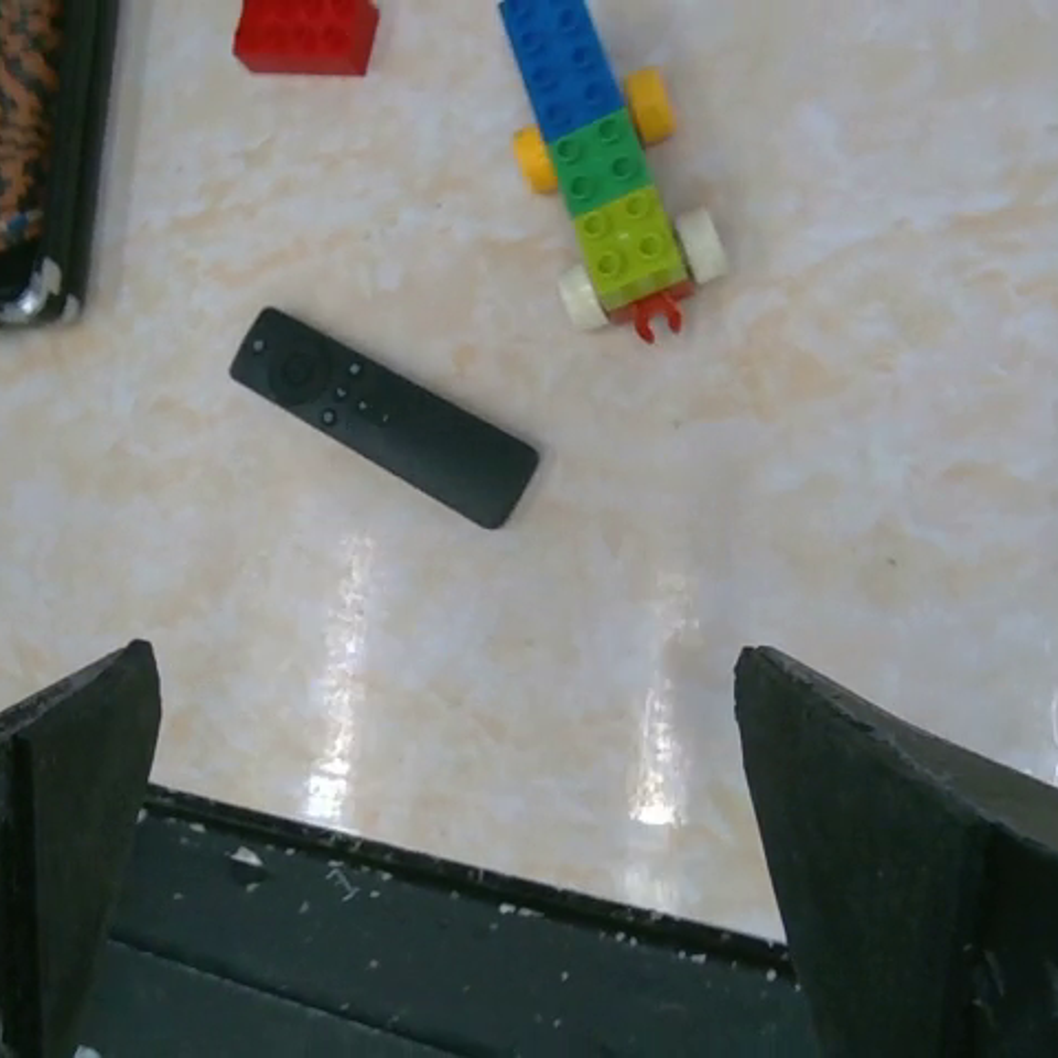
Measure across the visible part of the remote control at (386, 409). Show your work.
Real size ≈ 3.7 cm
Edge pixels: (362, 454), (404, 377)
Size in pixels = √((404 − 362)² + (454 − 377)²) = 88 px
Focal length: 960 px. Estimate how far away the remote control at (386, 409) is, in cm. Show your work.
Distance = focal length × real size ÷ size in pixels = 960 × 3.7 ÷ 88 = 40.4 cm
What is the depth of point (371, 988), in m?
0.39
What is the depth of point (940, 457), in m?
0.34
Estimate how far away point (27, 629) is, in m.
0.48
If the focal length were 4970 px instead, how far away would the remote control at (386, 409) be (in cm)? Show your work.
Distance = focal length × real size ÷ size in pixels = 4970 × 3.7 ÷ 88 = 209.0 cm
